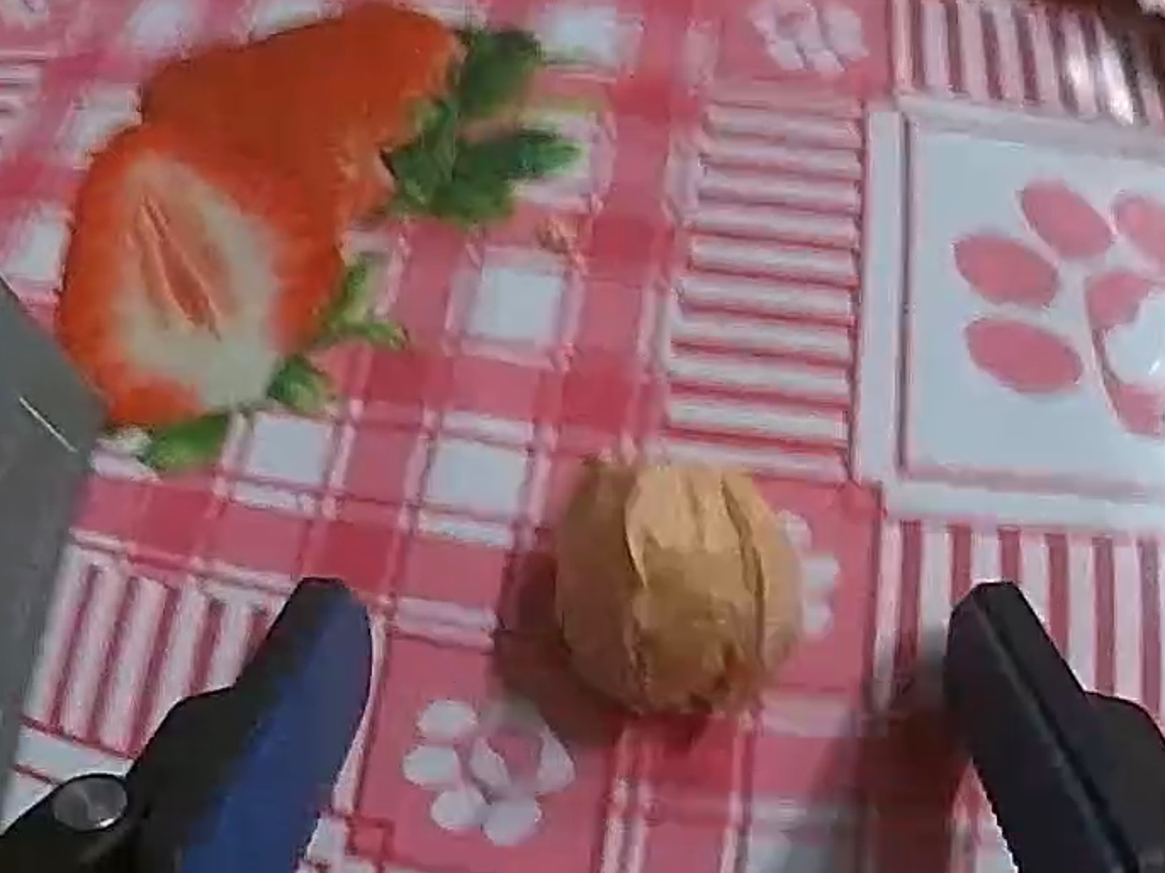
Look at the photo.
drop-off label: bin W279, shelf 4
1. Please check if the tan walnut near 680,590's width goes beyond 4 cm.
no
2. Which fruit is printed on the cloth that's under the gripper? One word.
Strawberry
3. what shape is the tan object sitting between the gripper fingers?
It's roughly round, like a ball.
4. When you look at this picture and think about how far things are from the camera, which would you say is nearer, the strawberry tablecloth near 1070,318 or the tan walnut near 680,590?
the tan walnut
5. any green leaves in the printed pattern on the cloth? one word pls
Yes
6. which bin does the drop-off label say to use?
The label says bin W279.
